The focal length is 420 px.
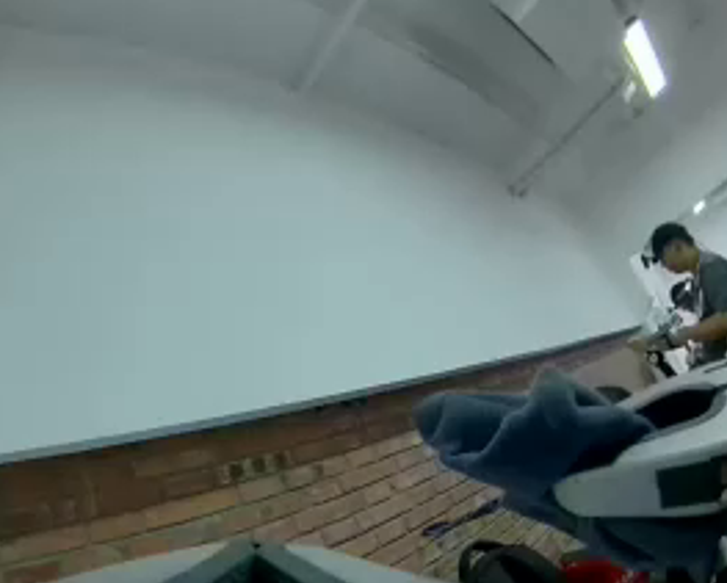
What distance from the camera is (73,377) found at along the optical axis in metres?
0.663

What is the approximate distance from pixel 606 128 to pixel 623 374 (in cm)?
215.3

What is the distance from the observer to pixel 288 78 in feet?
7.172

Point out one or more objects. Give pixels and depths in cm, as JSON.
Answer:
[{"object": "cloth", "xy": [526, 424], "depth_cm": 19.6}]

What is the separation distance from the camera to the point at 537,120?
3.465 meters

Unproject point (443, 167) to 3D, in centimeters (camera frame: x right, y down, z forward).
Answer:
(53.6, -81.3, 280.8)

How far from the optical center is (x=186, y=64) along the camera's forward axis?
5.593 ft

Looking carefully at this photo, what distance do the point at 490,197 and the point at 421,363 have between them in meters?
2.041

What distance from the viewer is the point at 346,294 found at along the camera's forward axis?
135.0 cm

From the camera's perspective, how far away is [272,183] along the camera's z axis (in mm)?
1477

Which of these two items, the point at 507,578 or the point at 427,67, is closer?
the point at 507,578

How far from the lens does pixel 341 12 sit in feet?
6.606

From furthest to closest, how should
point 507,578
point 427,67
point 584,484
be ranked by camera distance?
point 427,67, point 507,578, point 584,484

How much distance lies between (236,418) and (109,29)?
5.768ft

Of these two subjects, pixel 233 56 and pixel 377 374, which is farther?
pixel 233 56

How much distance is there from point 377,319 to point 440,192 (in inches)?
52.60

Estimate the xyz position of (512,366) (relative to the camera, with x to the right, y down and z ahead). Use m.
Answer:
(0.749, 0.355, 2.095)

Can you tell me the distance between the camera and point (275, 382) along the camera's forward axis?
972 mm
